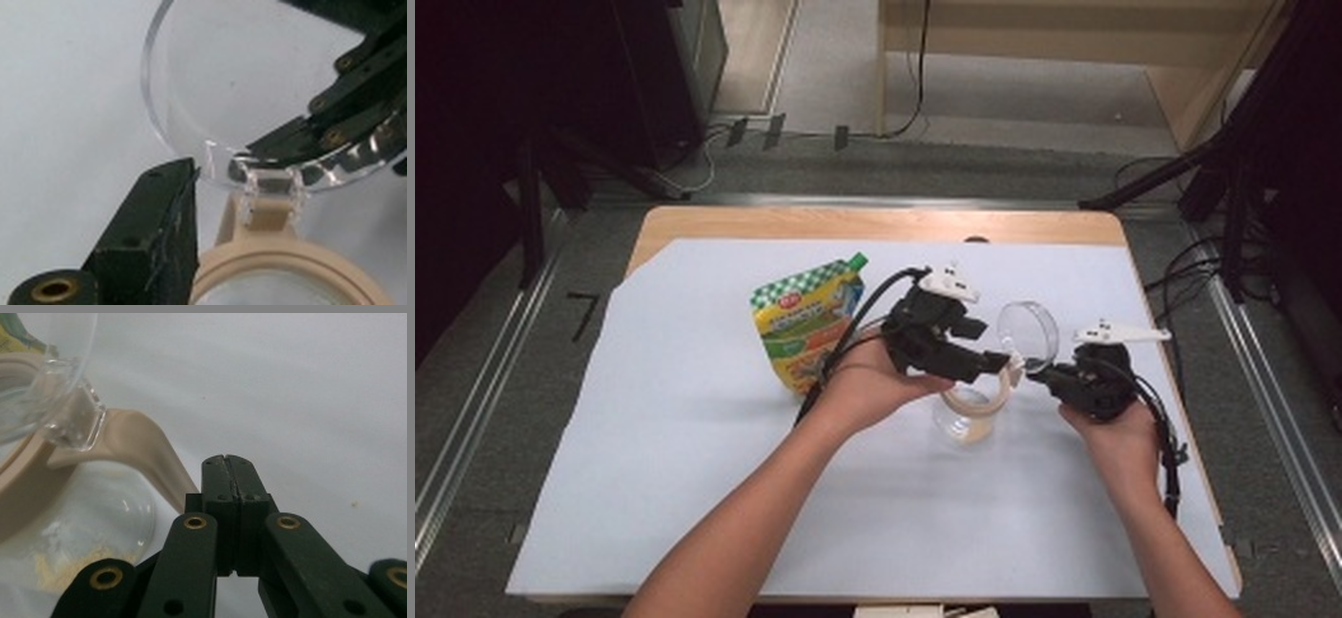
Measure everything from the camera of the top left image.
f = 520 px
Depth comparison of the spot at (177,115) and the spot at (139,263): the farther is the spot at (177,115).
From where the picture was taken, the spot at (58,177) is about 10.7 inches away.
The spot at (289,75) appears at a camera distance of 5.5 inches.
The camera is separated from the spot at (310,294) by 6.2 inches.
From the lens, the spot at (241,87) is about 5.5 inches away.
